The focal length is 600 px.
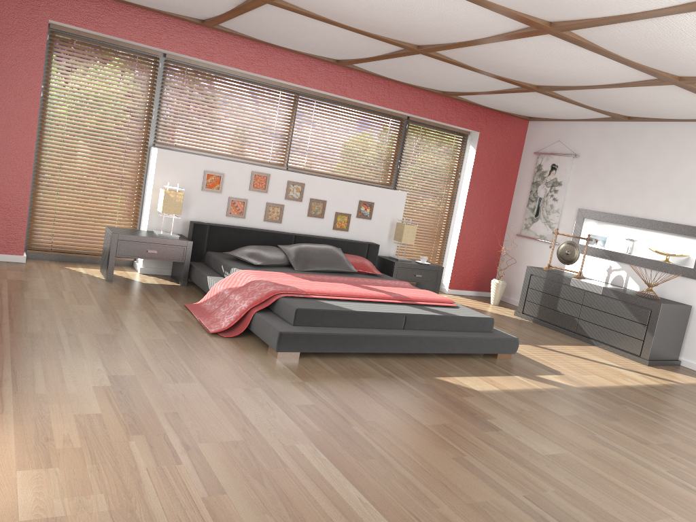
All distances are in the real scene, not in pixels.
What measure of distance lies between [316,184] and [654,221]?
3.59 m

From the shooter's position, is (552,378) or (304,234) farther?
(304,234)

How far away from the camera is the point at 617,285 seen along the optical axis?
259 inches

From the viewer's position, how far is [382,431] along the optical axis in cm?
305

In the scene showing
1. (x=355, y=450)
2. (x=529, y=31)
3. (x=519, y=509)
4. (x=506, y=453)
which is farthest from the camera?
(x=529, y=31)

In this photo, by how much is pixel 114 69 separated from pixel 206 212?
1.56m

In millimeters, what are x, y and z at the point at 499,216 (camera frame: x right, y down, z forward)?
(2020, -595, 8049)

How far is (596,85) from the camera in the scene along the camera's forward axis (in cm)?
509

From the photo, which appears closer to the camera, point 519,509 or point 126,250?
point 519,509

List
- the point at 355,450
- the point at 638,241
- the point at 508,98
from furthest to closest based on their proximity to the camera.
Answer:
the point at 638,241
the point at 508,98
the point at 355,450

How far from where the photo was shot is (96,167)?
5.68m

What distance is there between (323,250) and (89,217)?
7.34 feet

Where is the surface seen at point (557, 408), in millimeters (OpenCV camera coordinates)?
(1364, 960, 3934)

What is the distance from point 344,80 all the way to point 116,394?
180 inches

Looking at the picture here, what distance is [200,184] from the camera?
5.89 metres

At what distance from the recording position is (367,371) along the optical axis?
399cm

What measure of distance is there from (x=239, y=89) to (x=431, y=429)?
4291 millimetres

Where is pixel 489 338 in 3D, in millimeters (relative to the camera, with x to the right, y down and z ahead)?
(1128, 617, 4820)

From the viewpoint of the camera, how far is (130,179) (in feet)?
19.1

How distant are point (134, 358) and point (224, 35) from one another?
142 inches

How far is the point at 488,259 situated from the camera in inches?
319

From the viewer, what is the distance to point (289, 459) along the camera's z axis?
2.59 metres

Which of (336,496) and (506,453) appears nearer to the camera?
(336,496)
